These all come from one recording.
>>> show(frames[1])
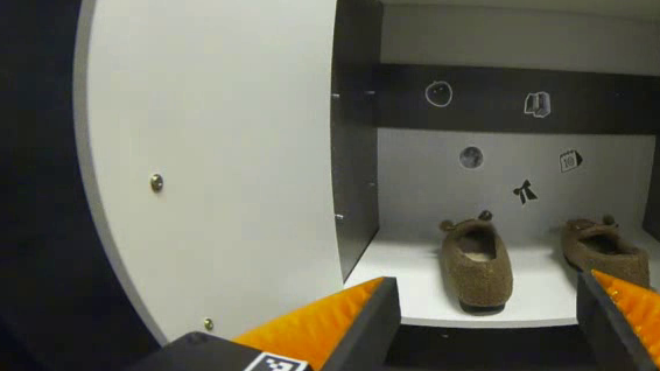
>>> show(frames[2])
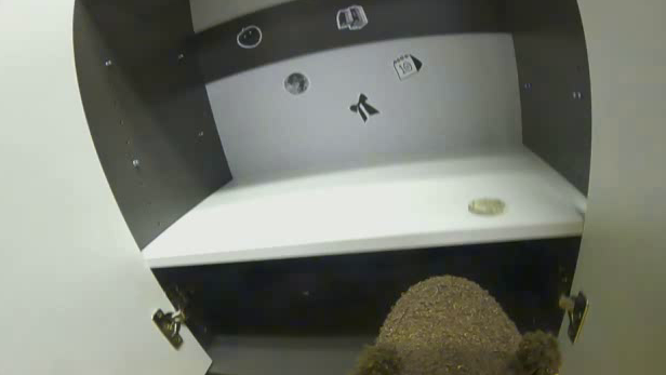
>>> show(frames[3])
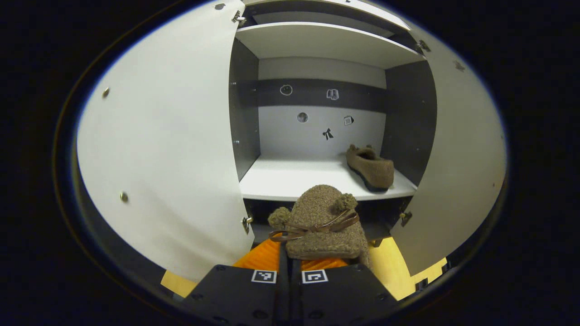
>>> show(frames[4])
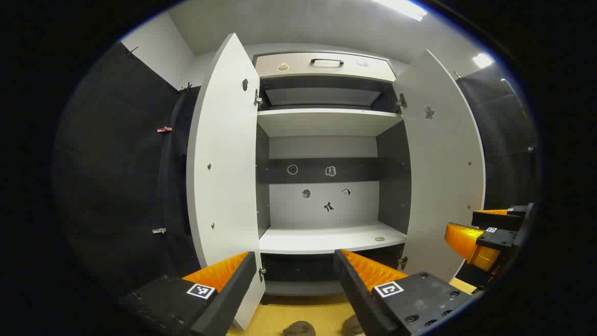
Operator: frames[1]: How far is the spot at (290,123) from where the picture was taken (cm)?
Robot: ~30.2 centimetres
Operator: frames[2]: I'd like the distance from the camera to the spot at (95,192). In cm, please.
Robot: ~31.0 centimetres
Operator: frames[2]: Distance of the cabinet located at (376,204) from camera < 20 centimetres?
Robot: No
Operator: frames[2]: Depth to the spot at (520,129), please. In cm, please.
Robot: ~47.8 centimetres
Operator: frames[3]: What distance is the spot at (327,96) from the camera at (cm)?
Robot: ~45.8 centimetres
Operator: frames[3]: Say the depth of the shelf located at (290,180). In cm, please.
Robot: ~37.2 centimetres
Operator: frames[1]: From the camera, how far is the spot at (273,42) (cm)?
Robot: ~25.4 centimetres
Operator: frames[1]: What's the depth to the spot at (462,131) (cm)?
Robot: ~58.4 centimetres
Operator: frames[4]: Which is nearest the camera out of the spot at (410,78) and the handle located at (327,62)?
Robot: The spot at (410,78)
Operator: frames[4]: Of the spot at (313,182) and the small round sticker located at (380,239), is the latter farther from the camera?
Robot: No
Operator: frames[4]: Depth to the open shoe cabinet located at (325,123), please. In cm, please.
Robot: ~57.2 centimetres
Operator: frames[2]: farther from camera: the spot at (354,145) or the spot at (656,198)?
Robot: The spot at (354,145)
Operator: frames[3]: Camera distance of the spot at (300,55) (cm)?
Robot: ~38.2 centimetres
